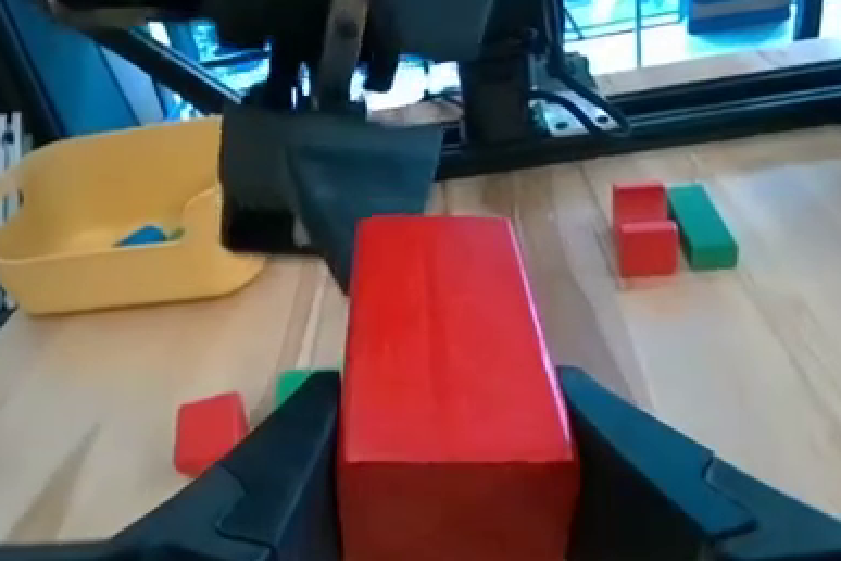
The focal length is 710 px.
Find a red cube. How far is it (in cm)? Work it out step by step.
Position in the image: (644, 238)
Edges: (616, 250), (679, 250)
Apparent size = 679 − 616 = 63 px
Actual size ≈ 3.3 cm
Distance = focal length × actual size / apparent size = 710 × 3.3 / 63 = 37.2 cm
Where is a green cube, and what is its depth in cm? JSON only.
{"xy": [707, 242], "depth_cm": 38.2}
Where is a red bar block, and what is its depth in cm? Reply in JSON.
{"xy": [455, 444], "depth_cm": 8.3}
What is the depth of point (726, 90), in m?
0.546
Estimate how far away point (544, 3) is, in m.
0.477
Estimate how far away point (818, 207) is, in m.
0.417
